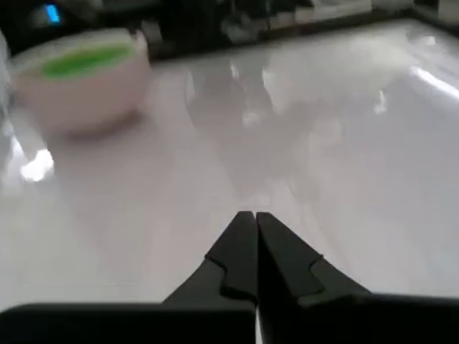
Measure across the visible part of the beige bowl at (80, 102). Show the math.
Physical size ≈ 15.5 cm
Opposite edges: (15, 94), (148, 71)
Size in pixels = √((148 − 15)² + (94 − 71)²) = 135 px
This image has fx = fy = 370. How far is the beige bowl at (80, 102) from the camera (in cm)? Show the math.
Depth = focal length × physical size ÷ size in pixels = 370 × 15.5 ÷ 135 = 42.5 cm
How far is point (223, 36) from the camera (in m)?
0.676
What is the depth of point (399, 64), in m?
0.492
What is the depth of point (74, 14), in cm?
61.9
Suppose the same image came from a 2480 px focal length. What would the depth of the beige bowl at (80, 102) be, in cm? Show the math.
Depth = focal length × physical size ÷ size in pixels = 2480 × 15.5 ÷ 135 = 284.7 cm
